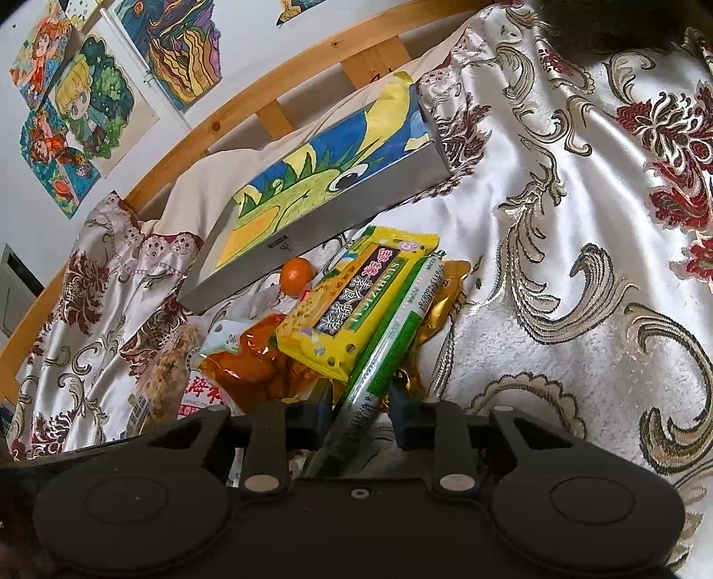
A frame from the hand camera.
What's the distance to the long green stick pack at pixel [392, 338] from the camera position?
approximately 0.14 m
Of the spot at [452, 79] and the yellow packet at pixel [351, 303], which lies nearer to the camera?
the yellow packet at pixel [351, 303]
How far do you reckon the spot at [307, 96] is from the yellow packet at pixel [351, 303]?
approximately 0.55 m
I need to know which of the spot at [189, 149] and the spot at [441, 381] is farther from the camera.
the spot at [189, 149]
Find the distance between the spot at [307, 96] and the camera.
approximately 0.54 m
